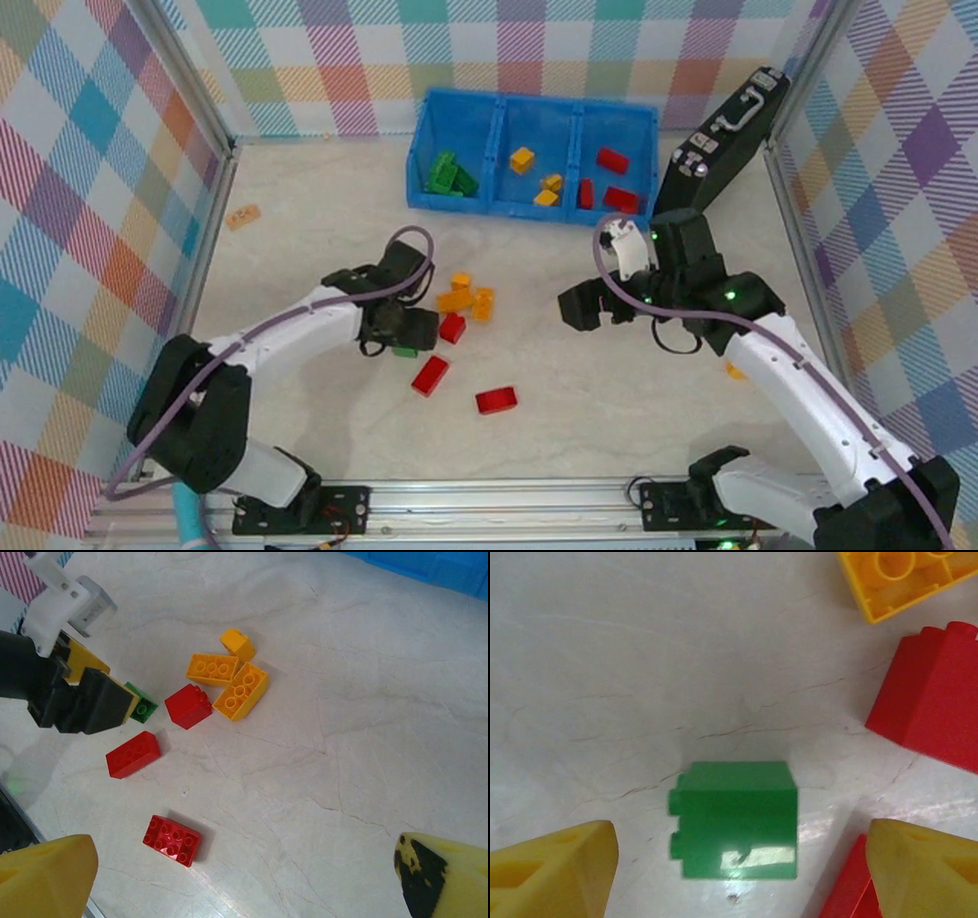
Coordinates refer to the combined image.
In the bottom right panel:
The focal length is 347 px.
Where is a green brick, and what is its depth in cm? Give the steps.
Location: (736, 820)
Opposite edges: (679, 820), (797, 820)
Apparent size = 797 − 679 = 118 px
Actual size ≈ 3.8 cm
Depth = focal length × actual size / apparent size = 347 × 3.8 / 118 = 11.2 cm
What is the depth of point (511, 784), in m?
0.143
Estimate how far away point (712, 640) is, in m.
0.134
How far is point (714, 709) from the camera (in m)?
0.138
